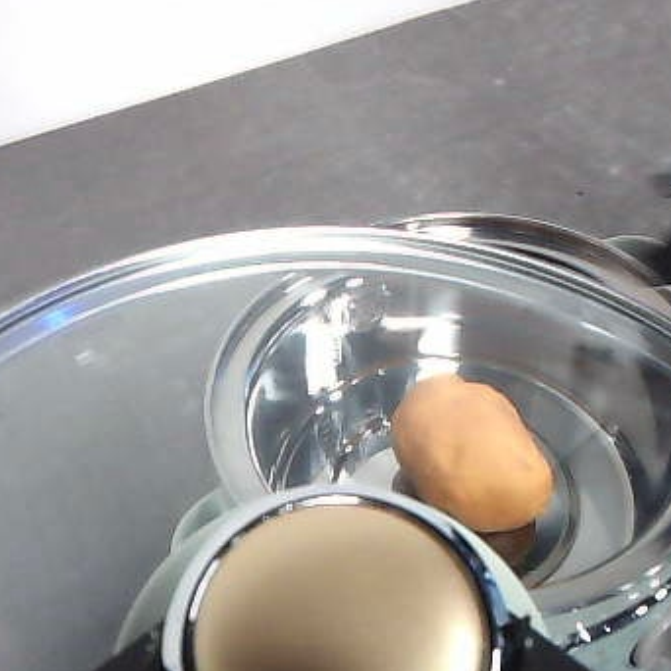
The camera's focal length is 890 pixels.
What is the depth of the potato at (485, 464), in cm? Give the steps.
Physical span ≈ 9.3 cm
Endpoints: (399, 405), (548, 507)
Apparent span = sqrt((548 - 399)^2 + (507 - 405)^2) = 181 px
Depth = focal length * physical span / apparent span = 890 * 9.3 / 181 = 45.7 cm
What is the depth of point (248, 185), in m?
0.732
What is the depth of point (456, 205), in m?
0.699
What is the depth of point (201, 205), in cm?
72.2
